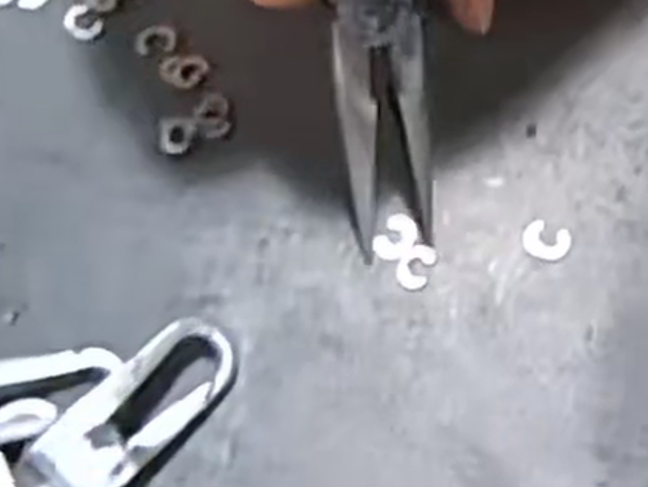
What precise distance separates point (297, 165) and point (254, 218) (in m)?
0.013

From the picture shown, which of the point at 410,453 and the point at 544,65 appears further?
the point at 544,65

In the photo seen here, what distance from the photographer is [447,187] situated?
21.4cm

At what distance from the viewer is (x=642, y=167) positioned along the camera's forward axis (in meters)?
0.214

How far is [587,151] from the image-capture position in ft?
0.709

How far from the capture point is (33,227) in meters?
0.214

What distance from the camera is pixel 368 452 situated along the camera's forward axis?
197 millimetres

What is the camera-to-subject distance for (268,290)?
0.208 metres

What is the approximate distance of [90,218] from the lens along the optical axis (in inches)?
8.43

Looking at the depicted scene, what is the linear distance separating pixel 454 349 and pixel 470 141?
0.042 m

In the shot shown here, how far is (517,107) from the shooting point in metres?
0.220

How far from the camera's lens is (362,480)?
0.640ft

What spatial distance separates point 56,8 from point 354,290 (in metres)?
0.084

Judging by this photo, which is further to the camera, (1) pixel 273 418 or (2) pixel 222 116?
(2) pixel 222 116

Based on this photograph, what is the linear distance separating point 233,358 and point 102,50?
6.9 centimetres

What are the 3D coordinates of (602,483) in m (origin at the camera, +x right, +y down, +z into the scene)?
(0.048, 0.041, 0.192)

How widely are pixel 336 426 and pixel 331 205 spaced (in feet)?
0.137

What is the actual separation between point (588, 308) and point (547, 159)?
31mm

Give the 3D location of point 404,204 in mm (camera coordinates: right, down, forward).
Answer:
(15, -7, 212)

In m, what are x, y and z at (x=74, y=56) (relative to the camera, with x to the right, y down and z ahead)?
(-0.048, -0.036, 0.228)

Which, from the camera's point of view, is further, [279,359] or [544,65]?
[544,65]
